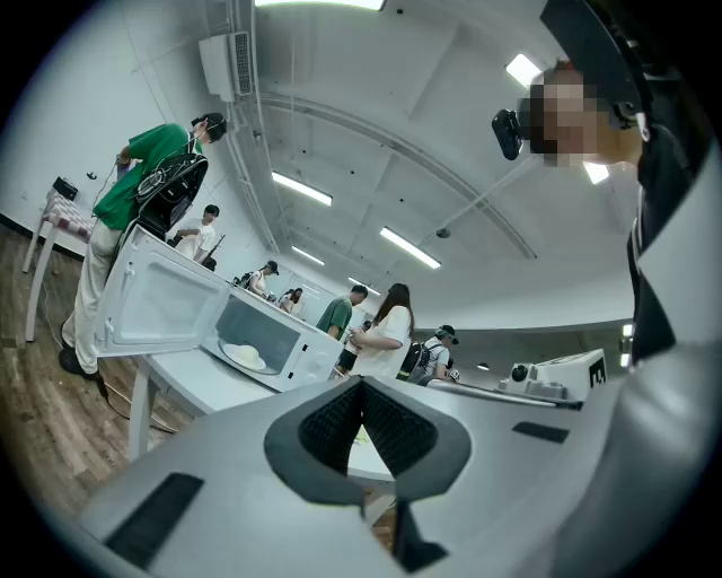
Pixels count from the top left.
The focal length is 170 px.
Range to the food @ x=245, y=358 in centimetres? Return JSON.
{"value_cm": 45}

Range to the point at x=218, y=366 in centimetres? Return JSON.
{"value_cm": 41}

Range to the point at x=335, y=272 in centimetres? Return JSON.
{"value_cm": 601}

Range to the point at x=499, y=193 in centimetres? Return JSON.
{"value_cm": 172}

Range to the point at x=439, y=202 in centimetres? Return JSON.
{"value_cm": 256}

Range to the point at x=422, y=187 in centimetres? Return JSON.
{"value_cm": 248}

